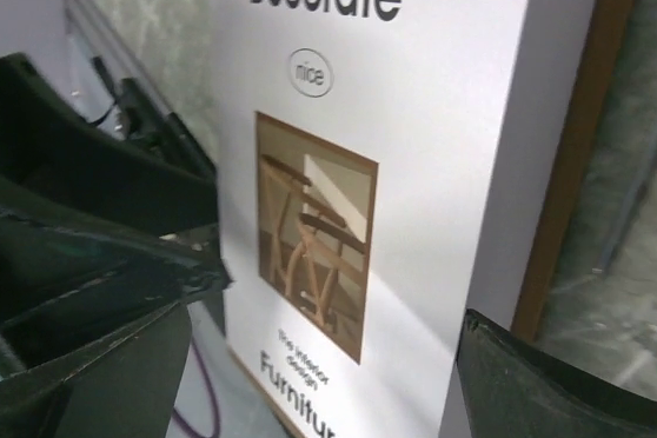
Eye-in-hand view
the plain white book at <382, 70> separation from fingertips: 0.071 m
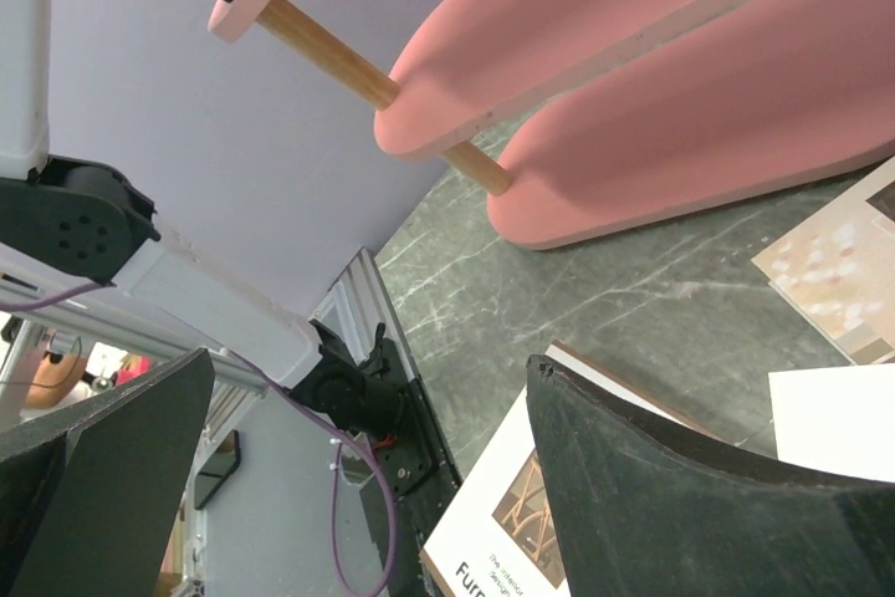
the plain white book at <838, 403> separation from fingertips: 0.236 m
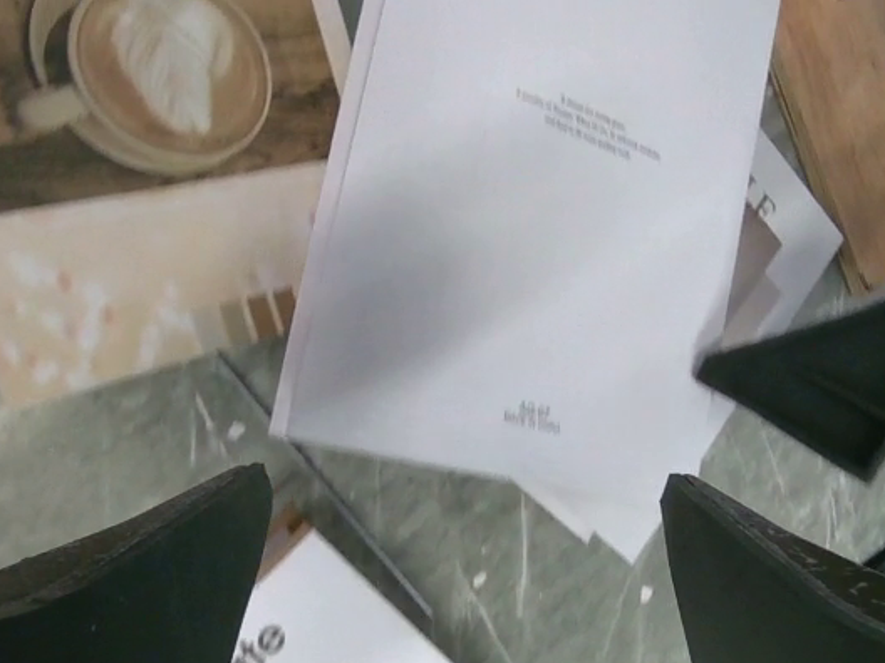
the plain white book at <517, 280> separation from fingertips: 0.139 m
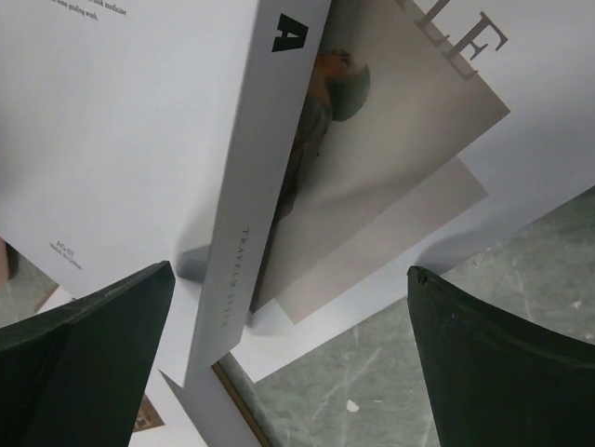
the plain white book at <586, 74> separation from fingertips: 0.109 m
